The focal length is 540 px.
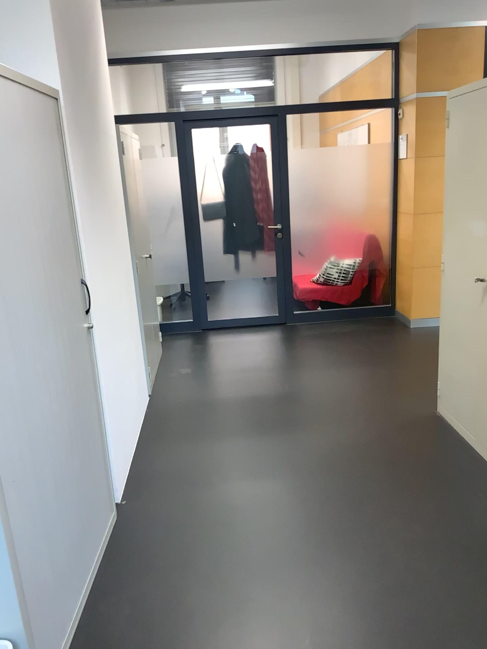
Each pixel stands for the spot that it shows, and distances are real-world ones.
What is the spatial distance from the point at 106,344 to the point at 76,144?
38.1 inches

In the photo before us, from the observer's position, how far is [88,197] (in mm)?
2633

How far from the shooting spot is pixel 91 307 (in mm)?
2357

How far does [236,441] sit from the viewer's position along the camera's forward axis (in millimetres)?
3213

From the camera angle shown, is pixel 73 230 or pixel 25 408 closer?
pixel 25 408

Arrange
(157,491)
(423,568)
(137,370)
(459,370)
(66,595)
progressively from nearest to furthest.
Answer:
(66,595) → (423,568) → (157,491) → (459,370) → (137,370)

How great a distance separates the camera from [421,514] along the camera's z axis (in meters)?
2.42

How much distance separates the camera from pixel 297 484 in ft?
8.95

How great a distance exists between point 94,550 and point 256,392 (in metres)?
1.86

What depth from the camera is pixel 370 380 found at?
3998 mm

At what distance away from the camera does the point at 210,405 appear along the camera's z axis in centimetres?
374

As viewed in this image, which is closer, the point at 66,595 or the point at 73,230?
the point at 66,595

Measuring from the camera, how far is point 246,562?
2186 mm

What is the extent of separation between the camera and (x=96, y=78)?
294cm

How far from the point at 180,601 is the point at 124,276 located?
1963 mm

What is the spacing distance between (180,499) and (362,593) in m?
1.01

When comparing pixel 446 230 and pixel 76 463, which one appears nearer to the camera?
pixel 76 463

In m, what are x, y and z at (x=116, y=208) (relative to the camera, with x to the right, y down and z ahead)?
(-0.74, -0.65, 3.18)

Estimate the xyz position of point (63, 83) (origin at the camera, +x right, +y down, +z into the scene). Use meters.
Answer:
(-0.83, -1.09, 2.52)

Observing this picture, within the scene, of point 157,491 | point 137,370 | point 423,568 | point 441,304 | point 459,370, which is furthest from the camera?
point 137,370

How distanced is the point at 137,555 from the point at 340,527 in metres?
0.88

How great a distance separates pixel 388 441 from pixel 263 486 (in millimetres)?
826

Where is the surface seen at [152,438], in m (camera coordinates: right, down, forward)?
(-0.55, 0.74, 3.31)
